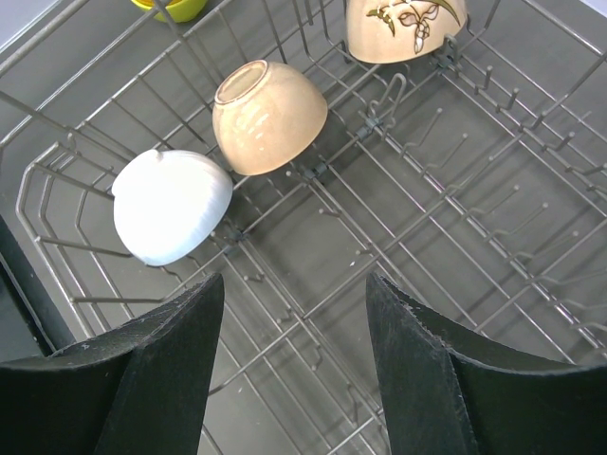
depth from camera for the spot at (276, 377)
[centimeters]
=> About 38.4 centimeters.
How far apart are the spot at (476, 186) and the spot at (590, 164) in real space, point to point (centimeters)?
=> About 11.2 centimeters.
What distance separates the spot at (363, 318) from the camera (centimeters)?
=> About 38.2 centimeters.
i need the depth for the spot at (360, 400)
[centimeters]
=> About 36.6 centimeters.
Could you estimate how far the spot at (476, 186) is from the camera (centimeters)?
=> About 39.1 centimeters.
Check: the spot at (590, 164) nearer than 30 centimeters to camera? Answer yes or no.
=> No.
